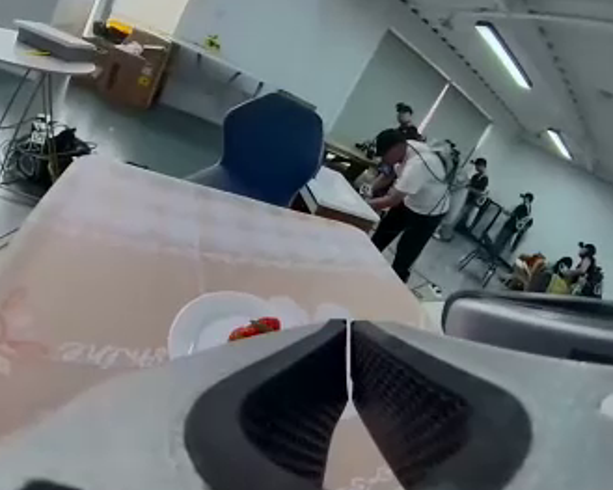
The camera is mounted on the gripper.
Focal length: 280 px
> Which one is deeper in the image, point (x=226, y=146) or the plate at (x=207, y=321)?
point (x=226, y=146)
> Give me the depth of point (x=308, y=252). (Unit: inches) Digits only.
20.4
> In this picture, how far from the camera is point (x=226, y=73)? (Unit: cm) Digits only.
277.6
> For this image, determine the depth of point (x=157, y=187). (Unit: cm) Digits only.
45.4
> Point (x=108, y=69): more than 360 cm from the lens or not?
nope
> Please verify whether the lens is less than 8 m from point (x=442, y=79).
yep
